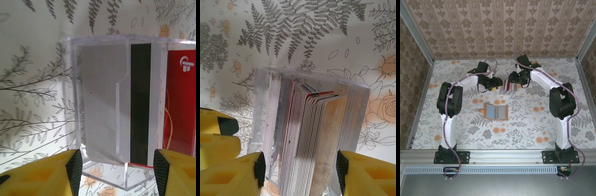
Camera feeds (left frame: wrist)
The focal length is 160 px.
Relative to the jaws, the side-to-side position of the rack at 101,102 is 0.5 inches to the left.
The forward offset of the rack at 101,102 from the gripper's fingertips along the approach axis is 1.4 inches.
